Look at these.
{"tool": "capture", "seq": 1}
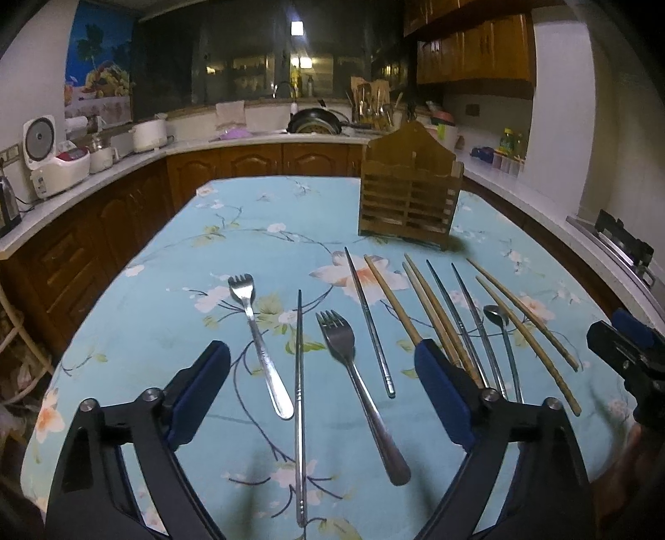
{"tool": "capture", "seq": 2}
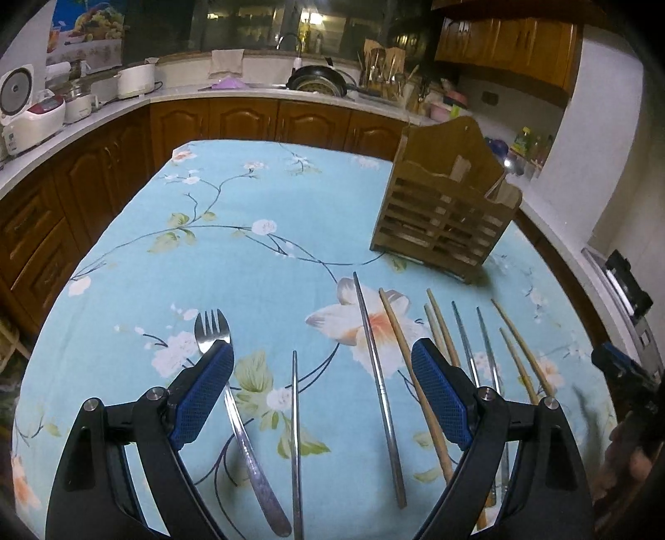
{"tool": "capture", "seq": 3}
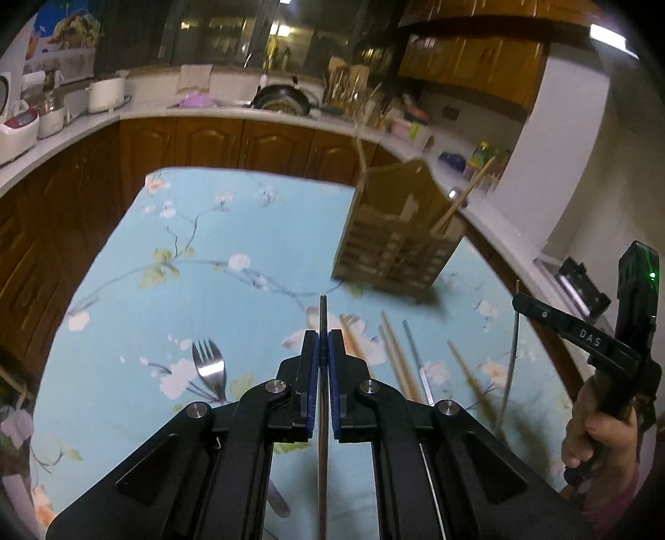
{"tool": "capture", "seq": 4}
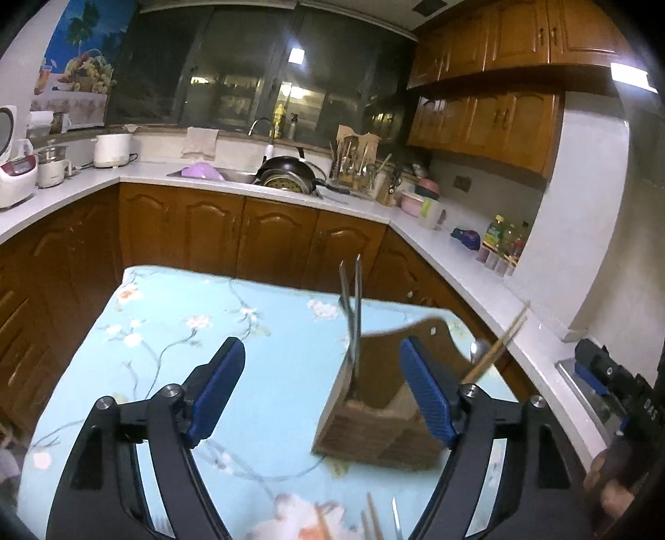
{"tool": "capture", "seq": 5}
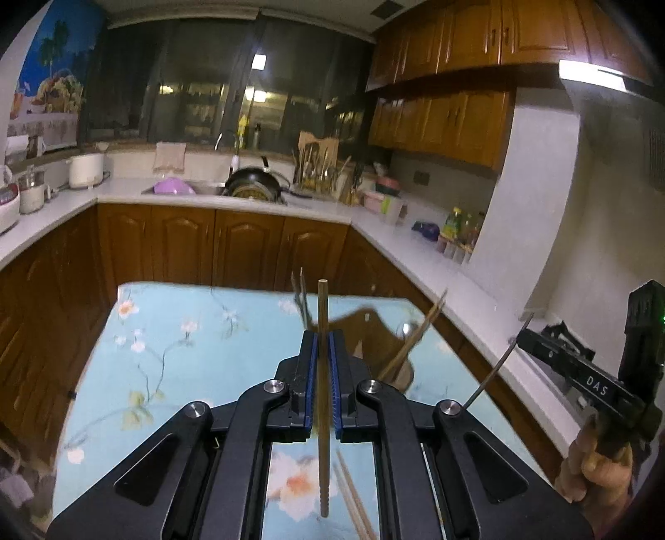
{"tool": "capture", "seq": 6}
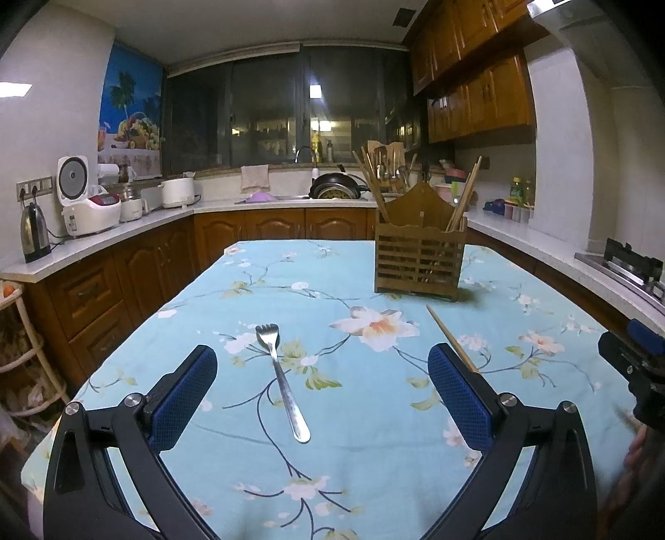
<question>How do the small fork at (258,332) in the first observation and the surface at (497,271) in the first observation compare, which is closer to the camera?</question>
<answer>small fork at (258,332) in the first observation</answer>
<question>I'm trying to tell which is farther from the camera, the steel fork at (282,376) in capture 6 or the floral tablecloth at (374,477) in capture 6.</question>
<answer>steel fork</answer>
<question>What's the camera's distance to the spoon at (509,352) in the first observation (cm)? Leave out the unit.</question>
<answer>20.1</answer>
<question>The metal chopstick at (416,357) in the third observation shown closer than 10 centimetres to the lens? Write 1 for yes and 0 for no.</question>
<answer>0</answer>
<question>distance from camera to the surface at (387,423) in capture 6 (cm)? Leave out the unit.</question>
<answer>18.1</answer>
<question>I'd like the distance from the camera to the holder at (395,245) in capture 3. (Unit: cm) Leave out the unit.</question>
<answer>31.3</answer>
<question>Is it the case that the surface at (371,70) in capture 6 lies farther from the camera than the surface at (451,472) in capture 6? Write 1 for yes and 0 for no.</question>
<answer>1</answer>
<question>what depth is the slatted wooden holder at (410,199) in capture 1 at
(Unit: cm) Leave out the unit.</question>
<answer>34.1</answer>
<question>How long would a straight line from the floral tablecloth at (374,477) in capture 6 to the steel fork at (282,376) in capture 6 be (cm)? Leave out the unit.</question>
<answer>13.5</answer>
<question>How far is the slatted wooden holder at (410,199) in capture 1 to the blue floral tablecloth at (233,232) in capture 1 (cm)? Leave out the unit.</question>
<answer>27.2</answer>
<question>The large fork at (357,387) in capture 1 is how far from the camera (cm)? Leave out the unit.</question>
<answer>18.4</answer>
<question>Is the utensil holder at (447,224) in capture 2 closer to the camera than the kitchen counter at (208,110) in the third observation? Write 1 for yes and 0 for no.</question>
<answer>1</answer>
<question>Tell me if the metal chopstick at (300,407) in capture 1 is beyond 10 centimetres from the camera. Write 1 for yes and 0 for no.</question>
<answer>1</answer>
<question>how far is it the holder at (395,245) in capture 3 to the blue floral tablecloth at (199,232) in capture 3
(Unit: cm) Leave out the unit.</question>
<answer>28.3</answer>
